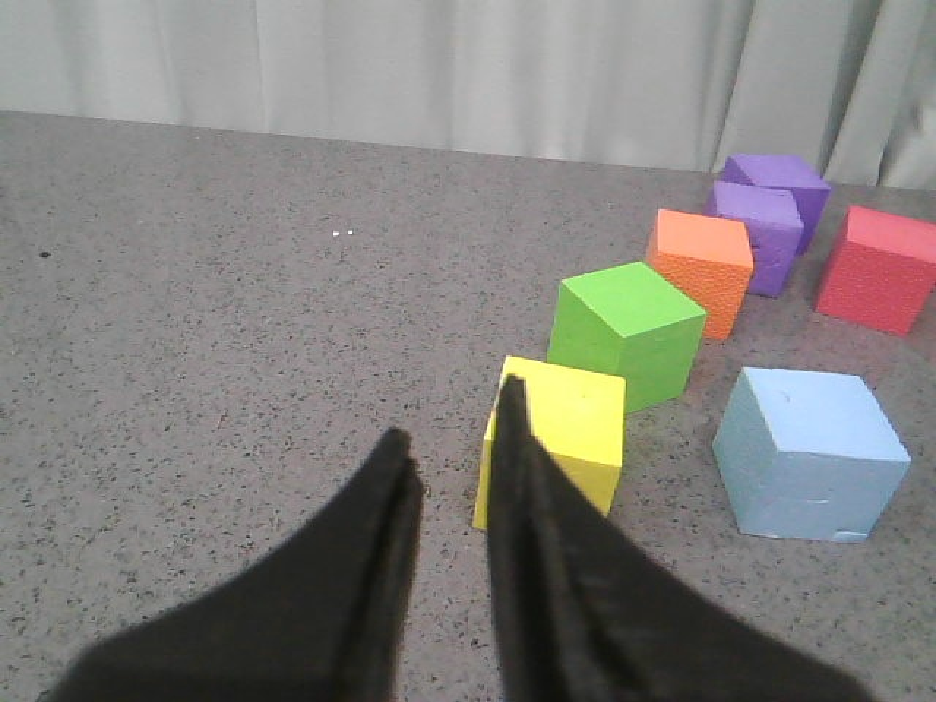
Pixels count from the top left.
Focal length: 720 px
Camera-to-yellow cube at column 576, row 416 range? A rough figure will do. 33 centimetres or so.
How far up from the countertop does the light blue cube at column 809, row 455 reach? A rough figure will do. I'd say 6 centimetres.
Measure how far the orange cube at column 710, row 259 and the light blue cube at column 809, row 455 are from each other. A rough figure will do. roughly 16 centimetres
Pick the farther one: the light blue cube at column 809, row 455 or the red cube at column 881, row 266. The red cube.
